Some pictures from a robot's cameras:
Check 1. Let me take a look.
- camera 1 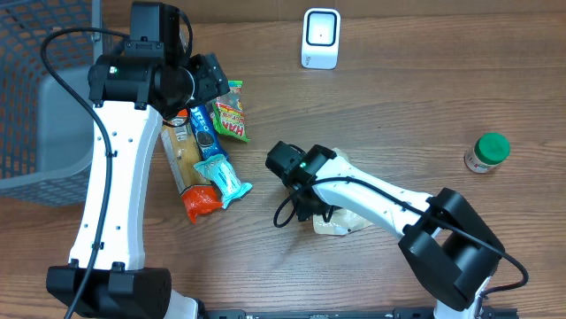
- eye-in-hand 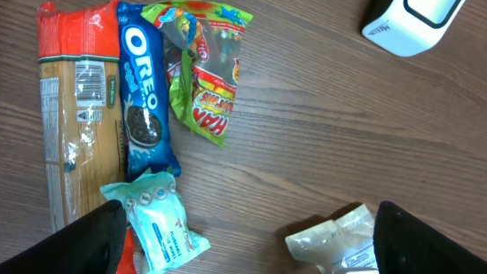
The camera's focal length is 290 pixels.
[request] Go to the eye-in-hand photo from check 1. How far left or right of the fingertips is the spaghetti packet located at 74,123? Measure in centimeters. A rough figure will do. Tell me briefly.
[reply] Best guess: 16 cm left.
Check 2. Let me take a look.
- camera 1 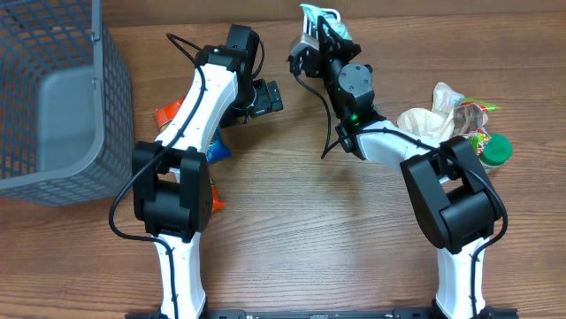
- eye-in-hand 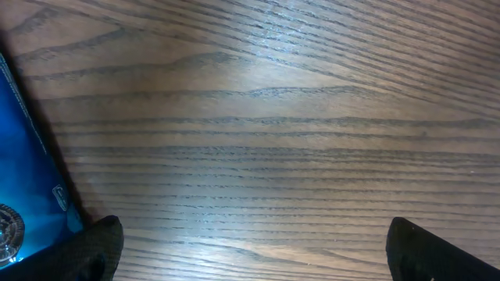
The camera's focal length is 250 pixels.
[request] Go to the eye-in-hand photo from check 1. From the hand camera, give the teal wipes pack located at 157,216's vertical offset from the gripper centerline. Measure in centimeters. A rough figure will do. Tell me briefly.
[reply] Around 15 cm down, I think.
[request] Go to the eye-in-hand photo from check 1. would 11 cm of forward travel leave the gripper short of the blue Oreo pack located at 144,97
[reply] Yes
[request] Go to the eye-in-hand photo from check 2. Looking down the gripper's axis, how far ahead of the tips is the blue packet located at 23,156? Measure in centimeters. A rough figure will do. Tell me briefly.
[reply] 3 cm along the approach axis.
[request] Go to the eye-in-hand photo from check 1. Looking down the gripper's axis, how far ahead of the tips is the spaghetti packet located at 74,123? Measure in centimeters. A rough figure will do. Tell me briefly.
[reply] That'd be 17 cm.
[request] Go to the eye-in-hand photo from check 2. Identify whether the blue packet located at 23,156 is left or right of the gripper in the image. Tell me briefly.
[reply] Left, judging by the image.
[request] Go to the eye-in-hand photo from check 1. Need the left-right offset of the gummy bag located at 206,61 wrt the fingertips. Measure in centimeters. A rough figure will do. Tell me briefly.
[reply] Roughly 4 cm left for the gummy bag located at 206,61.
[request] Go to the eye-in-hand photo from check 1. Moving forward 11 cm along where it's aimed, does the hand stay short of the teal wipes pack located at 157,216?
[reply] Yes
